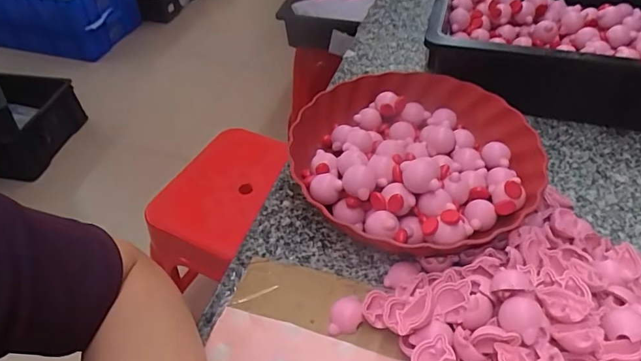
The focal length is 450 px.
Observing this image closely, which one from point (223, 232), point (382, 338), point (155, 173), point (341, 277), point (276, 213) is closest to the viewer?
point (382, 338)

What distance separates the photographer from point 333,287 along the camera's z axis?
38.4 cm

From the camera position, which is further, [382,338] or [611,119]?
[611,119]

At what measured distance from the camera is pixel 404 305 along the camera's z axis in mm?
342

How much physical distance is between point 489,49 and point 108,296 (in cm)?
41.3

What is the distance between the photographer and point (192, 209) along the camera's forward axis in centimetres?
78.7

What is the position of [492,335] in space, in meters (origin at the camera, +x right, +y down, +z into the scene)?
(0.113, 0.102, 0.295)

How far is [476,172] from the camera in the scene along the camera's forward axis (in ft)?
1.427

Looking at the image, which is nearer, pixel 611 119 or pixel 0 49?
pixel 611 119

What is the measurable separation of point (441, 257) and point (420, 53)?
0.341 metres

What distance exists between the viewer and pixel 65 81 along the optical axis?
1521 mm

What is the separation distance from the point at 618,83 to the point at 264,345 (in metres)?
0.456

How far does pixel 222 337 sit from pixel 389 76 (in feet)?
1.074

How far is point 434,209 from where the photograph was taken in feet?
1.264

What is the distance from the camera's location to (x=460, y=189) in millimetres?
413

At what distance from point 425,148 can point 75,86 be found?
162.0 cm

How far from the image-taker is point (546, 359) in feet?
0.928

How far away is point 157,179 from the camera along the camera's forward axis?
5.583 feet

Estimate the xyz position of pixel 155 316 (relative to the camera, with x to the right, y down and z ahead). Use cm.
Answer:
(-11.2, 9.2, 30.5)

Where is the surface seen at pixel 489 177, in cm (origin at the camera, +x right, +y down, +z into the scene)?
(16.3, -0.3, 43.2)

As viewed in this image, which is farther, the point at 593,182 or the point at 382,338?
the point at 593,182

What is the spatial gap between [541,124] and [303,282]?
338 mm

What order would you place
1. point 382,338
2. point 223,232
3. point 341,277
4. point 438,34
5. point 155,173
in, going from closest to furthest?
point 382,338 → point 341,277 → point 438,34 → point 223,232 → point 155,173
